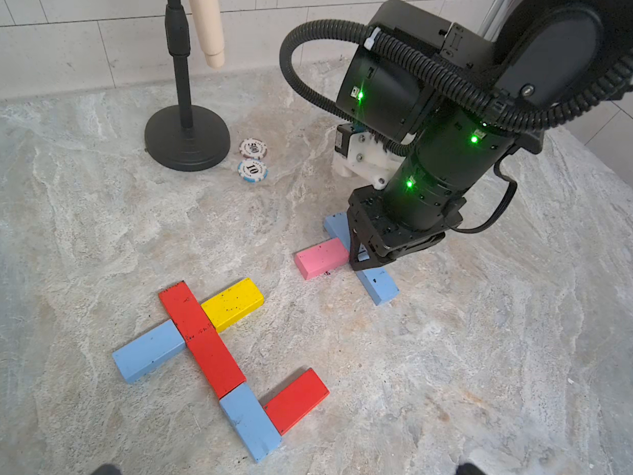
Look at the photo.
1. The yellow block located at x=239, y=298 within 40 cm of the fingers' ends?
Yes
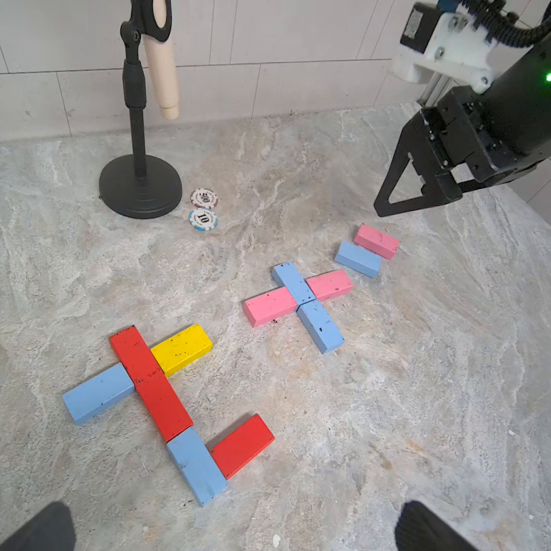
2. The red block located at x=154, y=388 within 10 cm of the fingers' ends?
No
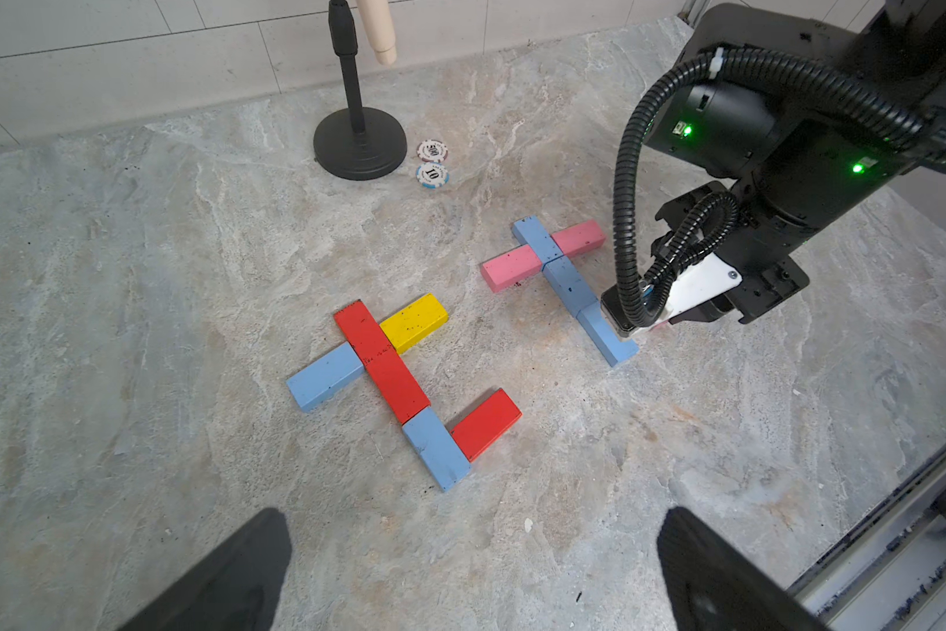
3. The yellow block located at x=423, y=317 within 20 cm of the fingers' ends?
No
